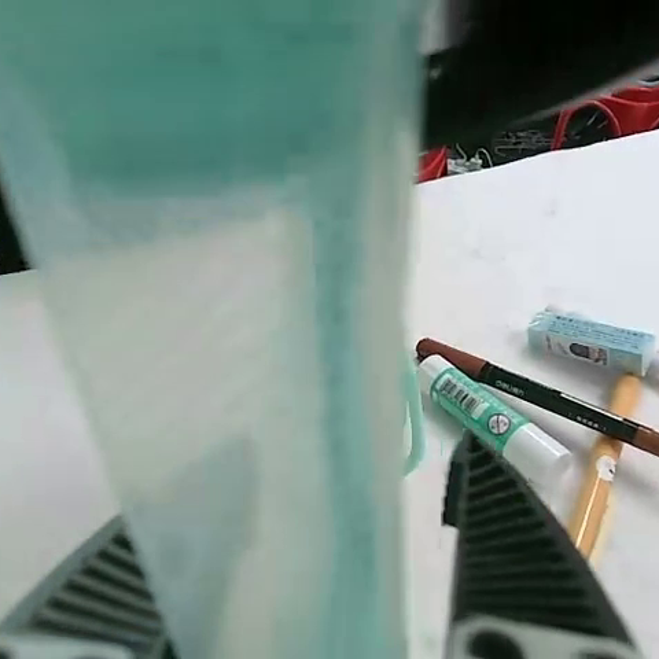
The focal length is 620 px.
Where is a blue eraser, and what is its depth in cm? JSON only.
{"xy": [589, 342], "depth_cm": 29.3}
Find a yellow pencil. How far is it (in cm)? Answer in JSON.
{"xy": [602, 474], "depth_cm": 24.4}
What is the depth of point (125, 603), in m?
0.082
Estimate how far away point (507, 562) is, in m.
0.086
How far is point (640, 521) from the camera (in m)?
0.235
